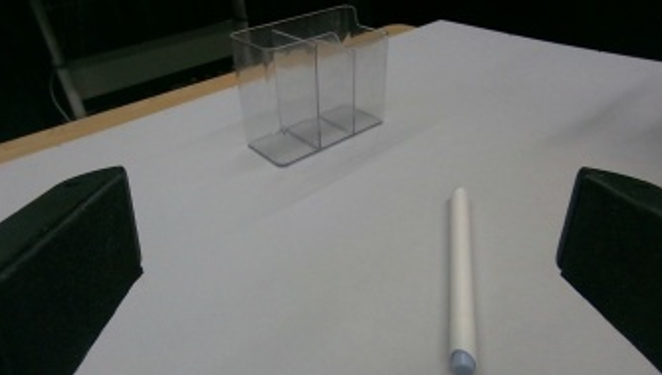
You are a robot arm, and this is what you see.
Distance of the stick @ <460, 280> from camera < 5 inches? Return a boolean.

false

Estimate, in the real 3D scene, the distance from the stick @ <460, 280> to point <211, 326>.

5.7 inches

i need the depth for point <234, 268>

10.9 inches

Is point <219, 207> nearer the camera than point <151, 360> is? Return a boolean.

false

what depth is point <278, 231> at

12.1 inches

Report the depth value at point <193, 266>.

11.1 inches

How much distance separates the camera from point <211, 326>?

9.4 inches

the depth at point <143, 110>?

20.6 inches

